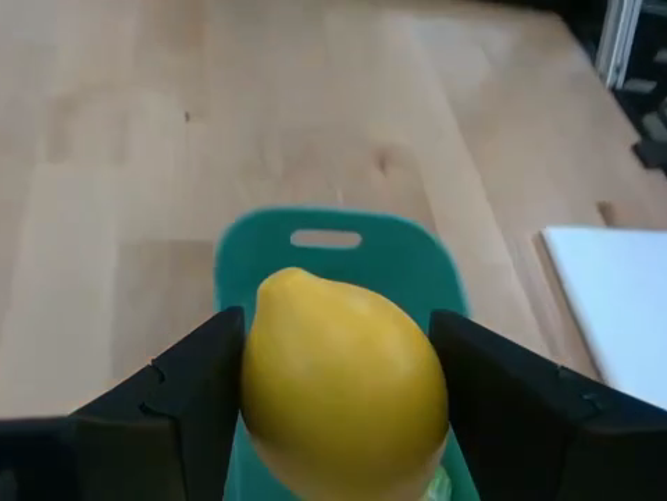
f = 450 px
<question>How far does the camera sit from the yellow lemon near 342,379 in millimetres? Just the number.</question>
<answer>84</answer>
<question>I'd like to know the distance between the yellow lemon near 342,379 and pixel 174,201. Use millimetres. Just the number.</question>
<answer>195</answer>
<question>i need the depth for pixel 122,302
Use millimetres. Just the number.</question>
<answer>212</answer>
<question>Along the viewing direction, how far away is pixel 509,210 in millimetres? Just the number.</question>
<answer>318</answer>
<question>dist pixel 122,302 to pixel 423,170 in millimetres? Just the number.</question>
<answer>210</answer>
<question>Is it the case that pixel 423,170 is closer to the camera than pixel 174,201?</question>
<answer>No</answer>
